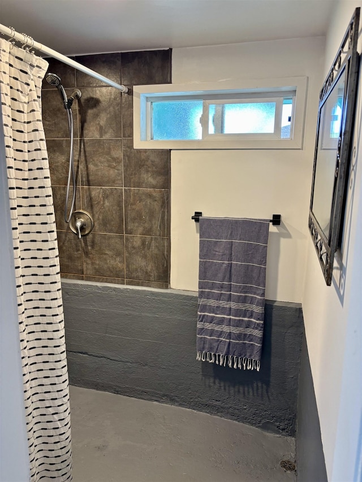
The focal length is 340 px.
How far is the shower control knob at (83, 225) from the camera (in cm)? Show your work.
Edges: (79, 209), (79, 238)
Actual size: about 20.0 cm
Apparent size = 238 - 209 = 29 px
Depth = focal length * actual size / apparent size = 340 * 20.0 / 29 = 234.5 cm
